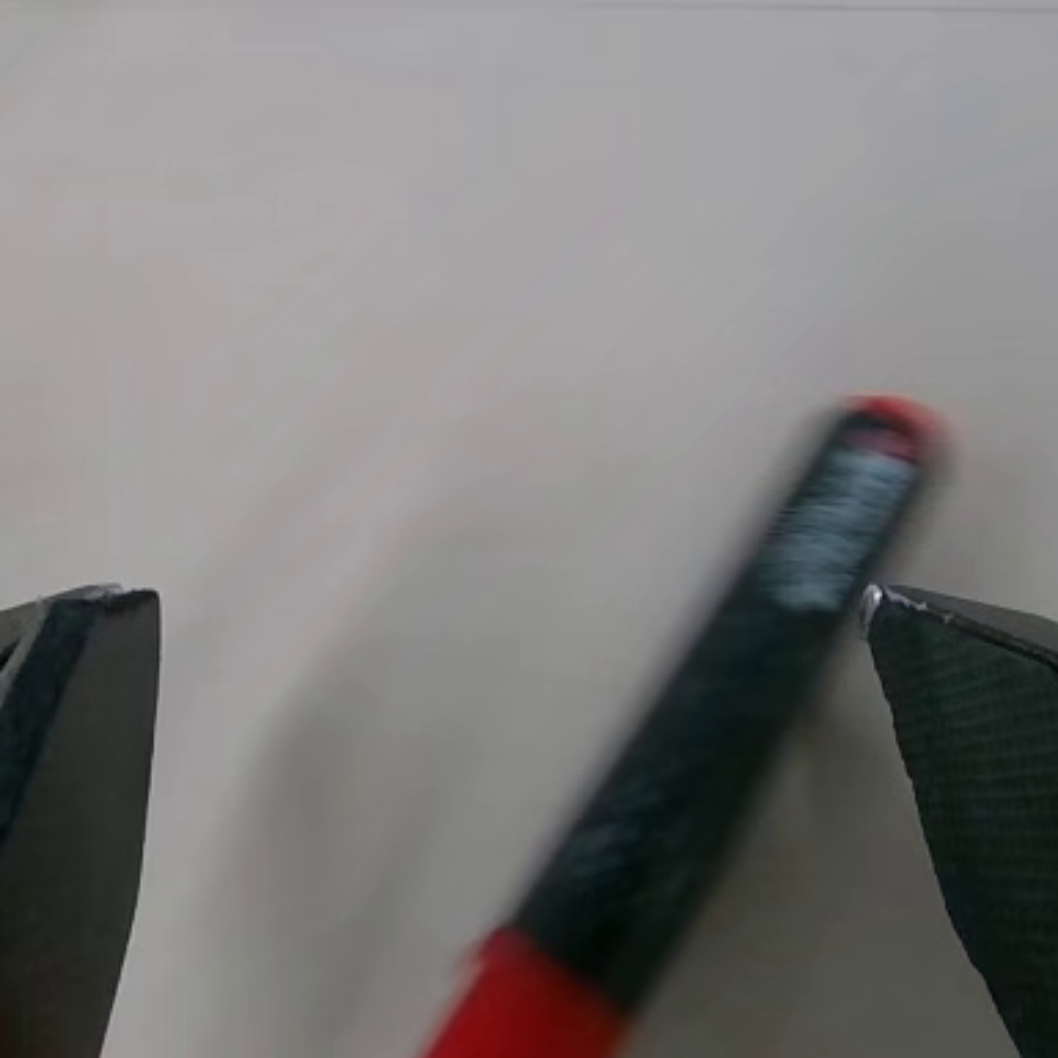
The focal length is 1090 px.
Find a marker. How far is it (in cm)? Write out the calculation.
Pixel: (567, 971)
Edges: (610, 768), (733, 840)
Apparent span = √((733 − 610)² + (840 − 768)²) = 143 px
Real span ≈ 1.5 cm
Depth = focal length × real span / apparent span = 1090 × 1.5 / 143 = 11.4 cm
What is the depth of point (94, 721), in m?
0.078
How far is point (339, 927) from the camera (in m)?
0.127
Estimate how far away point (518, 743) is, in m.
0.139
